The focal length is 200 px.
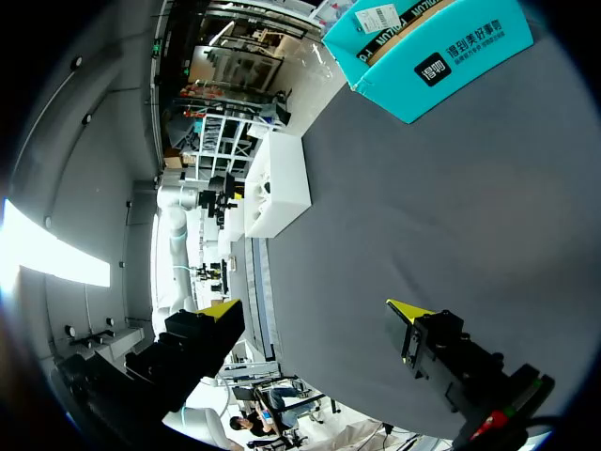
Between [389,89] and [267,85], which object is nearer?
[389,89]

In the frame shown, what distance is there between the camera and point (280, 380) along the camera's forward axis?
1.670 metres

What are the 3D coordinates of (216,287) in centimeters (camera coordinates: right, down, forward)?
(-214.6, 121.4, 380.8)

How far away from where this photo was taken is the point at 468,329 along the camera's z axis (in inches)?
8.48

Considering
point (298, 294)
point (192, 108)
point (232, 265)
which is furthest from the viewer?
point (192, 108)

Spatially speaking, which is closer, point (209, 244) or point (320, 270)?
point (320, 270)

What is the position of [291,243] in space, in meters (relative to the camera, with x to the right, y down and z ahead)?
(-0.091, 0.048, 0.766)

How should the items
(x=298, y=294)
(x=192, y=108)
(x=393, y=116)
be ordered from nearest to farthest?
(x=393, y=116) < (x=298, y=294) < (x=192, y=108)

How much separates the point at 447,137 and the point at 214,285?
14.788ft

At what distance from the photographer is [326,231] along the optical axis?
1.874 feet

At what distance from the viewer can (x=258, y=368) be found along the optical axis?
176.3 centimetres

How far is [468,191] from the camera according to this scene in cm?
23.7

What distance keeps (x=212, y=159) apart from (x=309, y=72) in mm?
3275

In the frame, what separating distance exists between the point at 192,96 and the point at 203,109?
325 mm

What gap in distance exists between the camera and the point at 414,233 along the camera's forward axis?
32.8cm

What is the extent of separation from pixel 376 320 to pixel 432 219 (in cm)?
24.8

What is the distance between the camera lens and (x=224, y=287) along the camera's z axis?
3.557m

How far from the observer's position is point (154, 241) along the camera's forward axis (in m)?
3.596

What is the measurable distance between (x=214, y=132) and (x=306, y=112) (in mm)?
1836

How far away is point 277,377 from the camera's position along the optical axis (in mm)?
1765

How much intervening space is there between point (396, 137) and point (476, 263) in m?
0.290

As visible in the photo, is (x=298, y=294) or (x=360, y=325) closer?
(x=360, y=325)

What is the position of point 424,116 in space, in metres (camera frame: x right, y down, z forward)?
(0.214, -0.222, 0.292)
